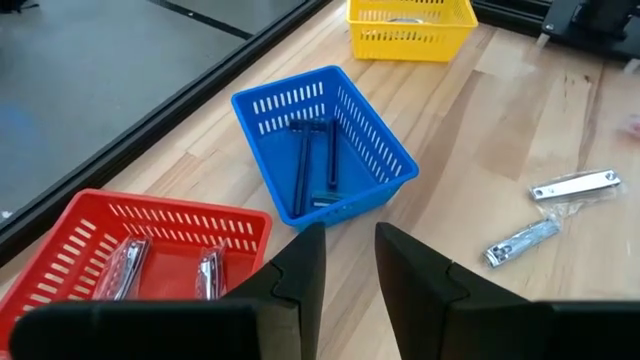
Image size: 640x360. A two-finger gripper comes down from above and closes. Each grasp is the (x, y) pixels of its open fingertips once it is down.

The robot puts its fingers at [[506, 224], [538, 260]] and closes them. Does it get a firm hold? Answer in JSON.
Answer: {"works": true}

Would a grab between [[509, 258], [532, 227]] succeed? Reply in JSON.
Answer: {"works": false, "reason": "too_narrow"}

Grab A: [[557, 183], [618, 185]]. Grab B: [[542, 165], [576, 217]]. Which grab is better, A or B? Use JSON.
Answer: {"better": "B", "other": "finger_hits_object"}

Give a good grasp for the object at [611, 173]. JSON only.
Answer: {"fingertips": [[554, 165], [586, 213]]}

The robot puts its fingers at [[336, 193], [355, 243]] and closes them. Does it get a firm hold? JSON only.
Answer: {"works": true}

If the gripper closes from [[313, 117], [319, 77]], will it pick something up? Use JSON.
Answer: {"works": true}

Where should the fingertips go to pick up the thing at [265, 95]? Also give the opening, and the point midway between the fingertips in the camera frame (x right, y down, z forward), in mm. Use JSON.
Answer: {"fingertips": [[261, 197], [345, 161]], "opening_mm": 90, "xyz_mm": [-17, -4, 313]}

